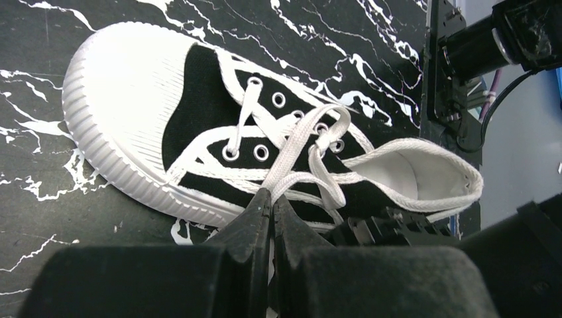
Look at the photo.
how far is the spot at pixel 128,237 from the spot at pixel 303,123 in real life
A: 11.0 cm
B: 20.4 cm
A
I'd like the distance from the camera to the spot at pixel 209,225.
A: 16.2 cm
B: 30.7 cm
A
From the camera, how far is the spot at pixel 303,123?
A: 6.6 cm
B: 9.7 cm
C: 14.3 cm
C
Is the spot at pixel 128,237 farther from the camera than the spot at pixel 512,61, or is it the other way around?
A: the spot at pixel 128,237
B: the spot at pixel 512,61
B
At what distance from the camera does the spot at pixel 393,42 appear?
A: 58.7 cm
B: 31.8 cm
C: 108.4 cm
B
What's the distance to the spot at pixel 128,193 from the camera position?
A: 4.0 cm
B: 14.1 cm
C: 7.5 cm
B
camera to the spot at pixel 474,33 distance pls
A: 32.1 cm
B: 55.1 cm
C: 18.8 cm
A
